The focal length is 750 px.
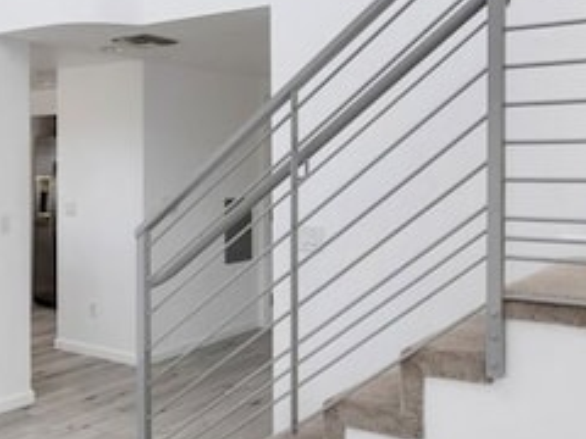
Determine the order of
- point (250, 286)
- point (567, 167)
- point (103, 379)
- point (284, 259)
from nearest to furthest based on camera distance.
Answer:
1. point (567, 167)
2. point (284, 259)
3. point (103, 379)
4. point (250, 286)

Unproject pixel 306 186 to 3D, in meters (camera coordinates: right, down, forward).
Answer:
(0.06, -0.17, 3.68)

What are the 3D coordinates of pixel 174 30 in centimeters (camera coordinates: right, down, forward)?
(-70, -111, 429)

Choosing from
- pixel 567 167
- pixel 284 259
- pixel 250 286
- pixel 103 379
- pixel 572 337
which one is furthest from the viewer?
pixel 250 286

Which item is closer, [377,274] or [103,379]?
[377,274]

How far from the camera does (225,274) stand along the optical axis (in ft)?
20.6

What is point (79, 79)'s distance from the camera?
5.92m

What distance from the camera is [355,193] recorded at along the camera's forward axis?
3.49 meters

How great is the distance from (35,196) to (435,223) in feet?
17.2

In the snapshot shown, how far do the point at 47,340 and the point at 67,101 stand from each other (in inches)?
81.5

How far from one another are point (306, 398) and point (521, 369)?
186cm

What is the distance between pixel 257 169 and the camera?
20.8 ft

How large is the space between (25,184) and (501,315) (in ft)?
11.4

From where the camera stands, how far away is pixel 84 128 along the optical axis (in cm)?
593

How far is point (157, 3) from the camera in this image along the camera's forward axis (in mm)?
4026

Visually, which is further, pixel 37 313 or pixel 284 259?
pixel 37 313

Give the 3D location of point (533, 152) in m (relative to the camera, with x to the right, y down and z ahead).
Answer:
(0.97, -0.28, 3.07)

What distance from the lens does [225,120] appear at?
20.7ft

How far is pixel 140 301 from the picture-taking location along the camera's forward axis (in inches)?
108

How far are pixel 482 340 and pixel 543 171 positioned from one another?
1162 millimetres

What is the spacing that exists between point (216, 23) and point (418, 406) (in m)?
2.63

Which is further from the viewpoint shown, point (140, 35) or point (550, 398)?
point (140, 35)

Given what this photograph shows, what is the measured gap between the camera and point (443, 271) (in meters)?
3.32
